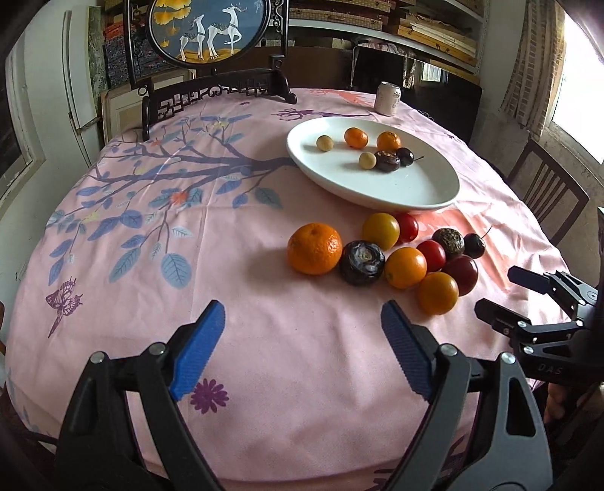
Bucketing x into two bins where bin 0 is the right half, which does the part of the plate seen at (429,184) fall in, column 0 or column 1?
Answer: Column 0.
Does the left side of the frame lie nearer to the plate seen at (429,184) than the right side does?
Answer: No.
